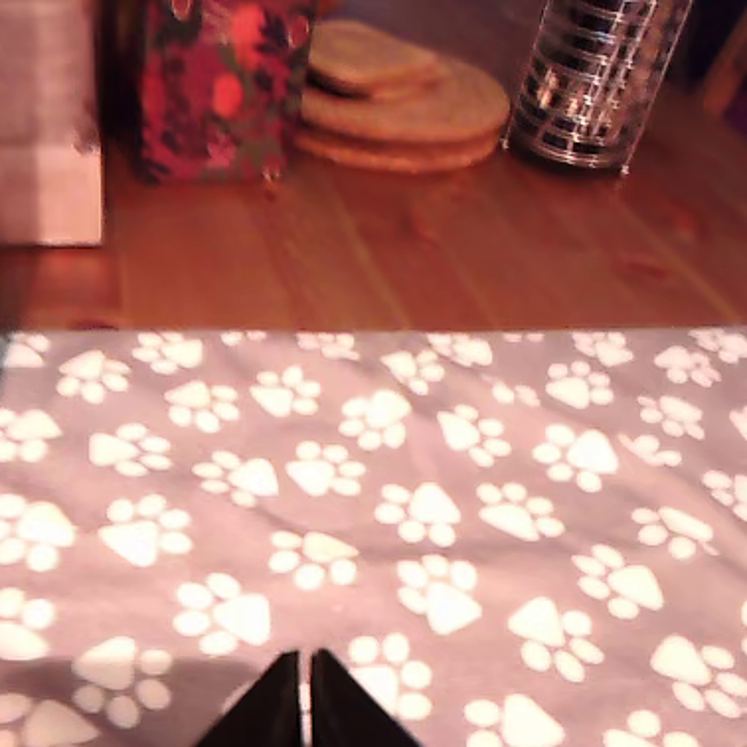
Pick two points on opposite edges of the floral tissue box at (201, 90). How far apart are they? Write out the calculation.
Real size ≈ 9.6 cm
Edges: (137, 90), (301, 90)
Size in pixels = 301 - 137 = 164 px
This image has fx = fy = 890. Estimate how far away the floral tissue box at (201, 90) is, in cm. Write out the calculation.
Depth = focal length × real size / size in pixels = 890 × 9.6 / 164 = 52.1 cm
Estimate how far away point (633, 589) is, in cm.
32.6
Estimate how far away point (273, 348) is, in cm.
41.4
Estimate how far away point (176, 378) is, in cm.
38.9
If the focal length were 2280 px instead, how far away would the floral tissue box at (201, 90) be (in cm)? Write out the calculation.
Depth = focal length × real size / size in pixels = 2280 × 9.6 / 164 = 133.5 cm
